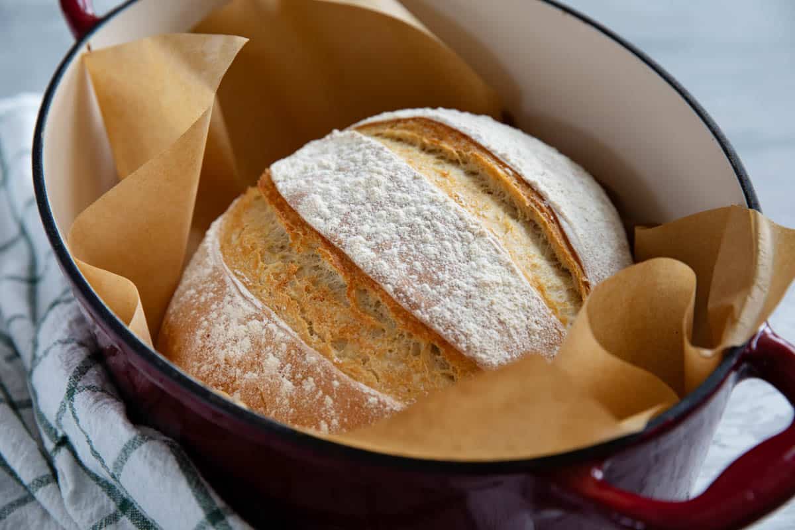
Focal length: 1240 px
How far is the loaf of bread @ (390, 267) away from pixel (666, 292) (centimetres)? Digits only.
10.9
Estimate the distance that separates pixel (314, 320) and pixel (615, 338). Give it in centimetres. Digits only.
12.1
From the camera, how far is the loaf of bread @ (390, 267) (centimetres)? Digits only.
50.0
For this image, determine the depth of pixel (387, 81). Give it in centimetres. Digits only.
65.9
